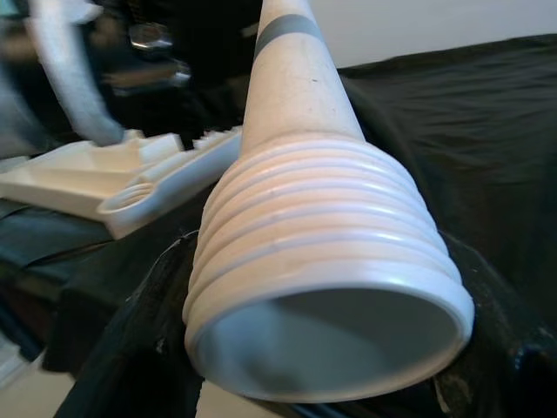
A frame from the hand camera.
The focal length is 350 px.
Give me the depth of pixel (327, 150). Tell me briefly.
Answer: Roughly 2.4 inches.
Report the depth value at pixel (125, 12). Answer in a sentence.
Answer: Pixel (125, 12) sits about 5.3 inches away.
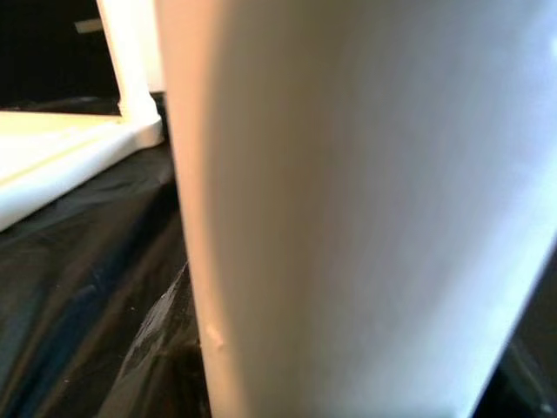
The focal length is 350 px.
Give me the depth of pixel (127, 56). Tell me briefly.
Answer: Roughly 17.8 inches.
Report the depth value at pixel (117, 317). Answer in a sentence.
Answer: Pixel (117, 317) sits about 7.7 inches away.
